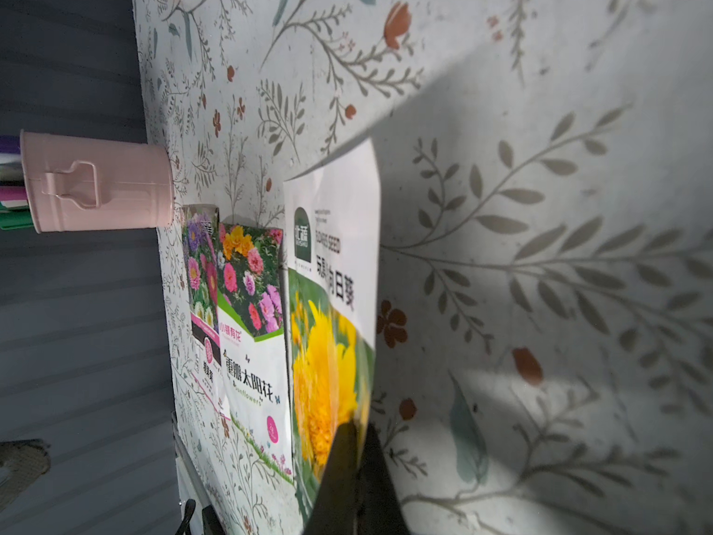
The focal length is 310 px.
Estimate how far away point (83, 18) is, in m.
0.423
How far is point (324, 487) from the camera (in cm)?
6.9
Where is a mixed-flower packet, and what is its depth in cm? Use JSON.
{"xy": [250, 304], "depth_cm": 20.5}
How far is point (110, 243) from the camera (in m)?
0.461
